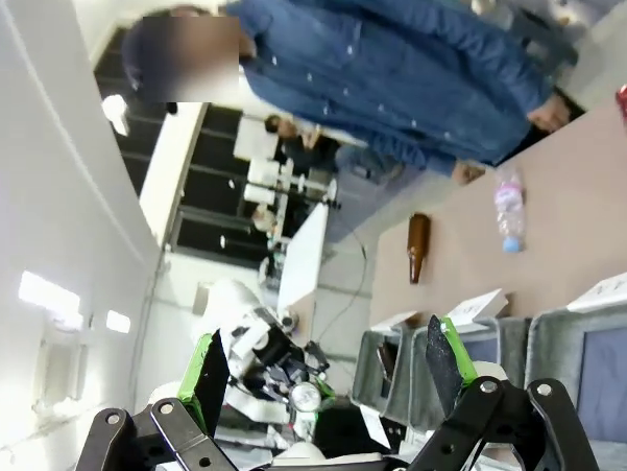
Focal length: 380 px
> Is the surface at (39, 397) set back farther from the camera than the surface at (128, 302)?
Nope.
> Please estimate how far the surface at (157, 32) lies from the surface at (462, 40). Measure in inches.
21.3
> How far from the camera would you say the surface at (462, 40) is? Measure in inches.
22.1
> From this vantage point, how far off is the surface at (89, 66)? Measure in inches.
83.7
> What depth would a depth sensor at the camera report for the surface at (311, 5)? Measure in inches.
21.9
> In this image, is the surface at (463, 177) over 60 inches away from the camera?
Nope.
